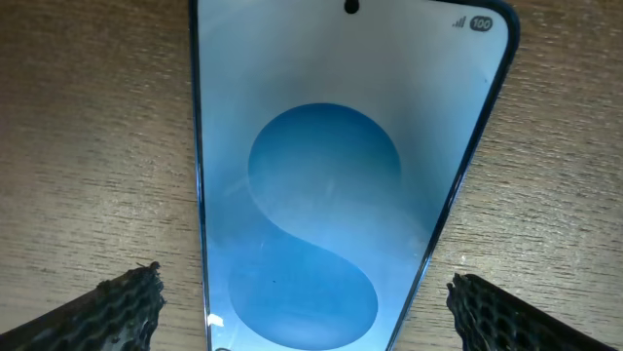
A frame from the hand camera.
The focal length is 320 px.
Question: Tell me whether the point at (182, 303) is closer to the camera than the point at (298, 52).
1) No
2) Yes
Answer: 1

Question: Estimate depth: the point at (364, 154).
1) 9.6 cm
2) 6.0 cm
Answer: 1

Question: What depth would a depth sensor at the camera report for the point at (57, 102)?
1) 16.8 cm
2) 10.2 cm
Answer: 2

